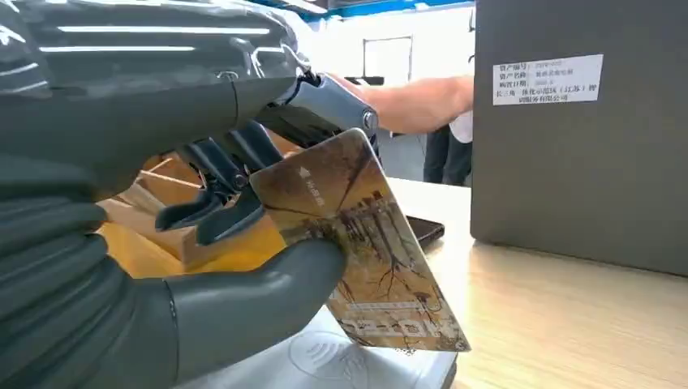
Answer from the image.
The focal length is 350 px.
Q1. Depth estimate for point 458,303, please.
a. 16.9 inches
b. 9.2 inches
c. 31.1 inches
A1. b

